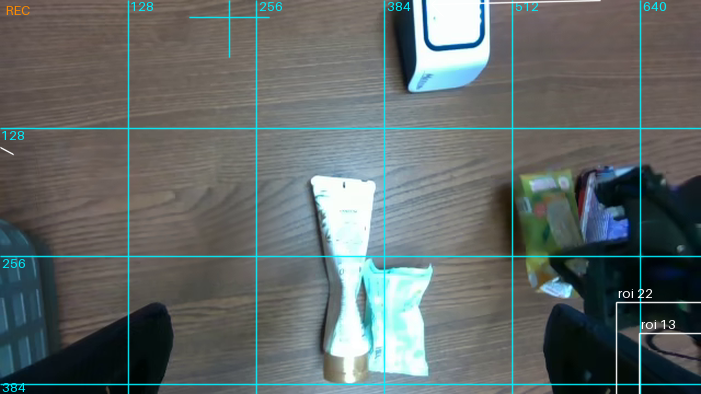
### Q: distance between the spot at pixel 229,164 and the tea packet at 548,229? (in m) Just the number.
0.361

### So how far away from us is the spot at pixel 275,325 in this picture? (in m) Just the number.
0.393

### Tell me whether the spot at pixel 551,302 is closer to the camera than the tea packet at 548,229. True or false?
false

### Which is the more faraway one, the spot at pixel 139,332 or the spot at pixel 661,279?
spot at pixel 661,279

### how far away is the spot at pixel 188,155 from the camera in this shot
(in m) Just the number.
0.395

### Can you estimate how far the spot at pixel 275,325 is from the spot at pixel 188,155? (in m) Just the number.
0.212

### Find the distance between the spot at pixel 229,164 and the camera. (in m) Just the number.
0.401

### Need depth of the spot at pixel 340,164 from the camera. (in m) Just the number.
0.421

